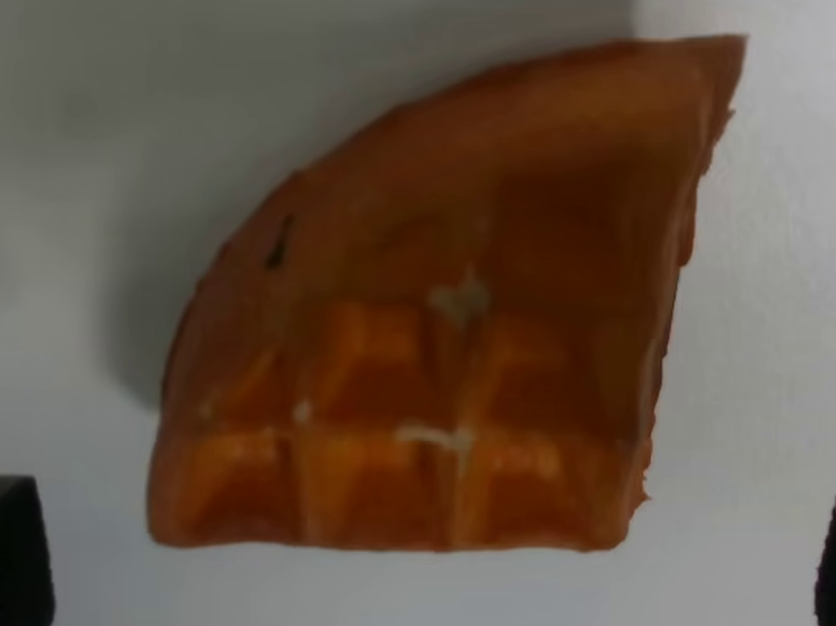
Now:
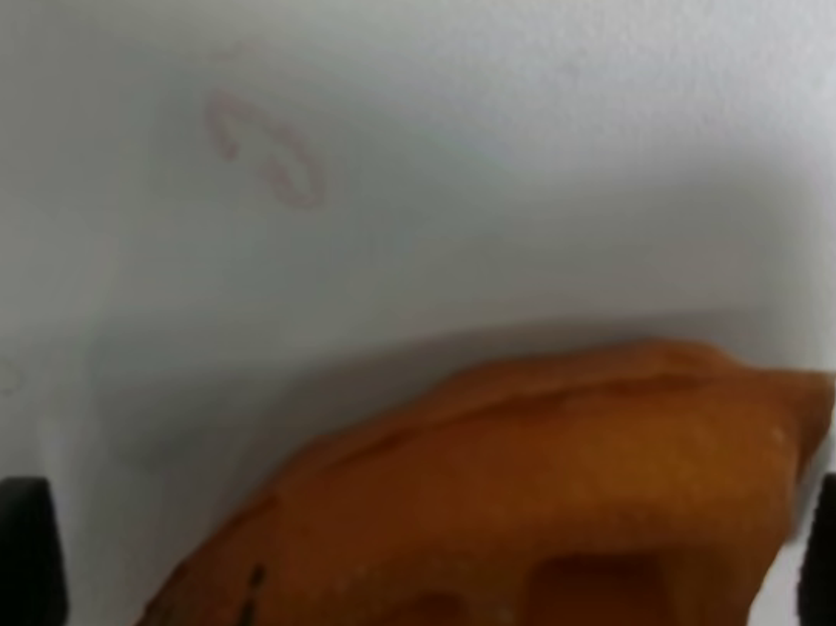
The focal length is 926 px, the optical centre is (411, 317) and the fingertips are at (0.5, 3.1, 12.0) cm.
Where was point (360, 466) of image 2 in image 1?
[371, 138]
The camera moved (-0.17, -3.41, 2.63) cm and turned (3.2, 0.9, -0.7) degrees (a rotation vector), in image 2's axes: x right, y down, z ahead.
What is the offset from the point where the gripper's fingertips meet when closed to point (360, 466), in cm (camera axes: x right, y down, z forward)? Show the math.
Same point in image 1: (371, 138)
Lens distortion: small
Corrected for the turn = (371, 138) rotated by (-3.2, -0.9, 0.7) degrees = (359, 190)
Disparity in y = 190 - 466 = -276 px
Pixels from centre = 190 - 317 = -127 px
Depth = (focal length × move down - pixels from centre × move ahead) / disparity = (926 × (-3.41) - (-127) × 2.63) / (-276) = (-3157.66 - (-334.01)) / (-276) = -2823.65 / (-276) = 10.2 cm
Right of the camera = (x - centre x) × depth / focal length = (360 - 411) × 10.2 / 926 = -0.6 cm
Down from the camera = (y - centre y) × depth / focal length = (466 - 317) × 10.2 / 926 = 1.6 cm
From the fingertips = (right, down, depth) - fingertips = (-0.6, 1.6, 10.2) - (0.5, 3.1, 12.0) = (-1.1, -1.5, -1.8) cm
Would the fingertips close on that exact spot? no
